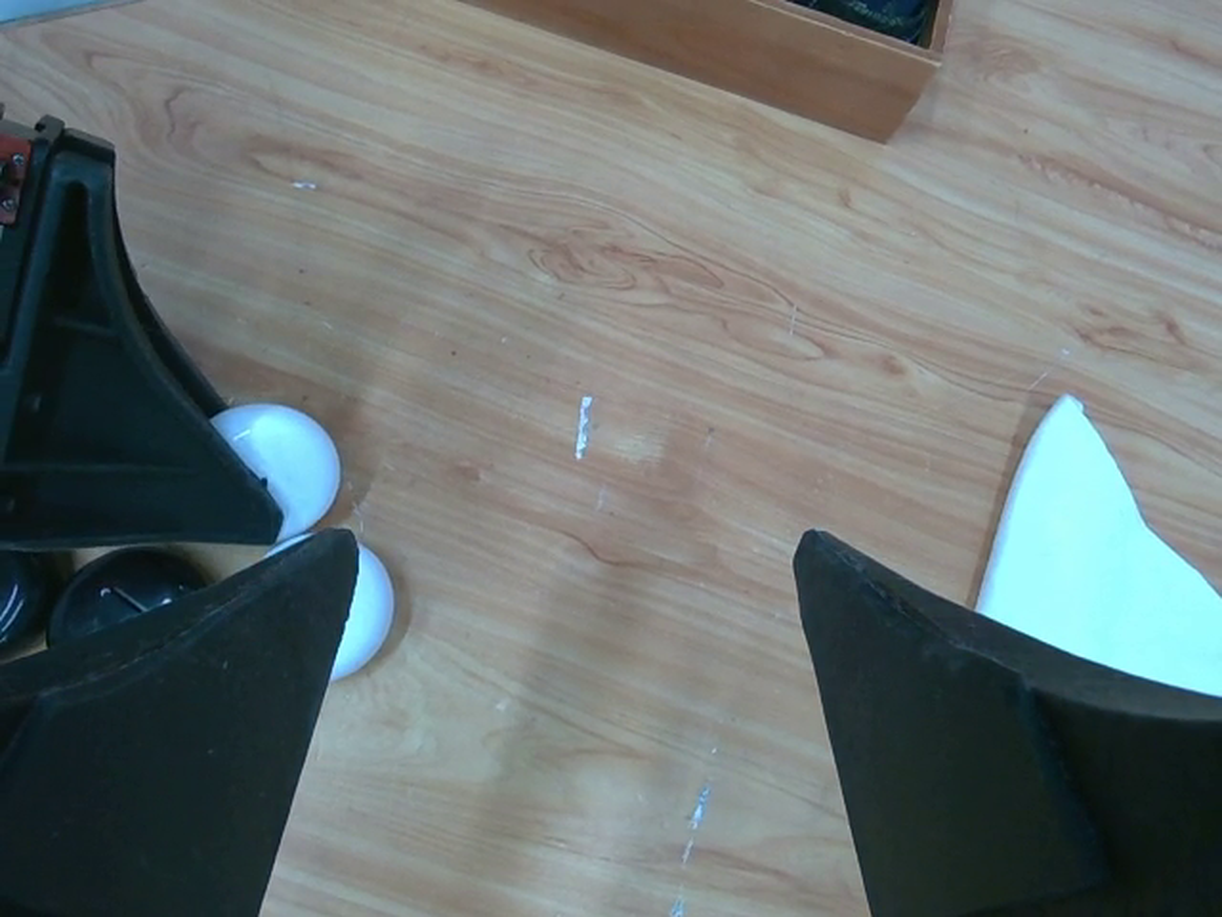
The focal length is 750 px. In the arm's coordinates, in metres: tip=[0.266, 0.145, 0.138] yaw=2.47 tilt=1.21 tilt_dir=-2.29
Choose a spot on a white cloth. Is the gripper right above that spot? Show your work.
White cloth: at (1079, 577)
Where the gripper would land: (547, 625)
Gap right in the image ≈ 0.206 m
Gap up in the image ≈ 0.019 m
Image right, in the arm's axes = (cos(yaw), sin(yaw)) = (cos(2.47), sin(2.47)) = (-0.783, 0.622)
Image up, in the arm's axes = (-sin(yaw), cos(yaw)) = (-0.622, -0.783)
Move = gap right * image right + gap up * image up = 0.206 * (-0.783, 0.622) + 0.019 * (-0.622, -0.783) = (-0.173, 0.113) m
Target = tip + move = (0.266, 0.145) + (-0.173, 0.113) = (0.093, 0.258) m
Distance to move = sqrt((-0.173)^2 + 0.113^2) = 0.207 m
Lined up (within 0.02 m)? 0.207 >= 0.02, so no
